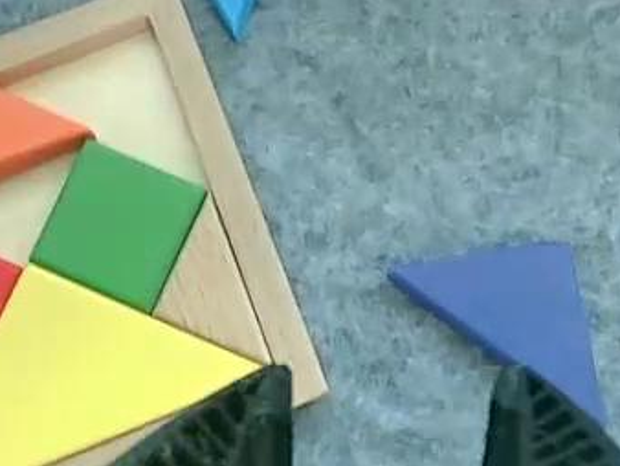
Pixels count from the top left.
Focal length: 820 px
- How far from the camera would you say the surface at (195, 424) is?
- about 0.110 m
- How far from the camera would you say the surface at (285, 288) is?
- about 0.217 m
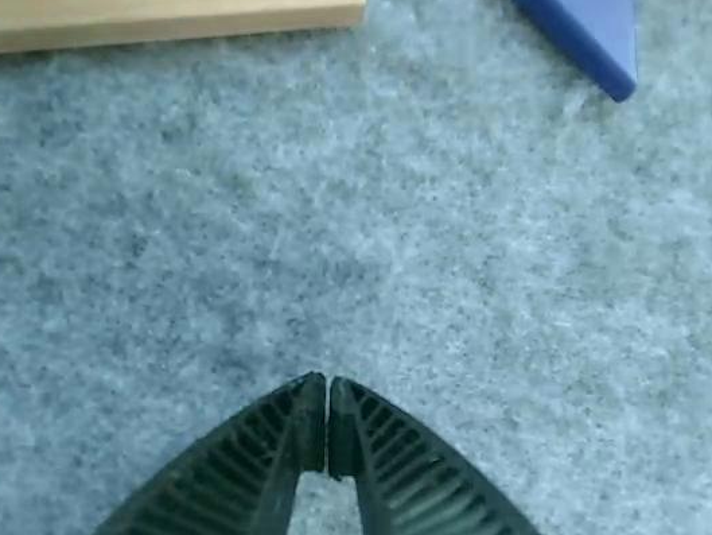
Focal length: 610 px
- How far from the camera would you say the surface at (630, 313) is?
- about 0.143 m
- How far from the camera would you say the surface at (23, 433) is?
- about 0.122 m
